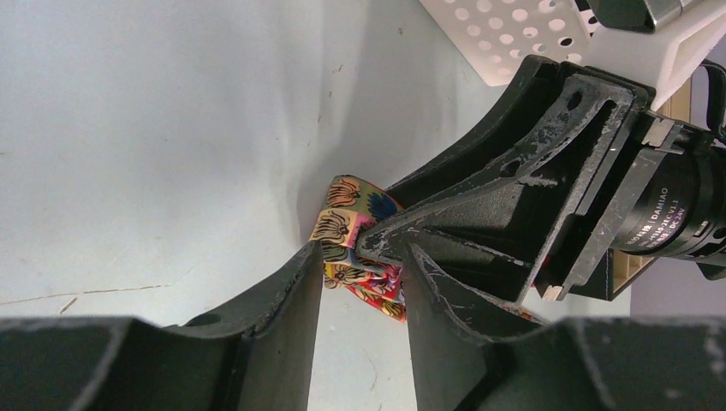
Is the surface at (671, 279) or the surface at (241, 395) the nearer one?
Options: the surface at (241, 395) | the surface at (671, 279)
the surface at (241, 395)

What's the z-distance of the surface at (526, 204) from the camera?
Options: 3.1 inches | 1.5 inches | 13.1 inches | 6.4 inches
6.4 inches

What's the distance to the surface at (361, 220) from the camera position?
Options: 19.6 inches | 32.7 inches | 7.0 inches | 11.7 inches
7.0 inches

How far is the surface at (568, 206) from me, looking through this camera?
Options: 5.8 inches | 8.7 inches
5.8 inches

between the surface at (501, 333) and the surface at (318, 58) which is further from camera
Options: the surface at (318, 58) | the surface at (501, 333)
the surface at (318, 58)

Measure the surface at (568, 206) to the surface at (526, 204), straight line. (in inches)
0.7 inches

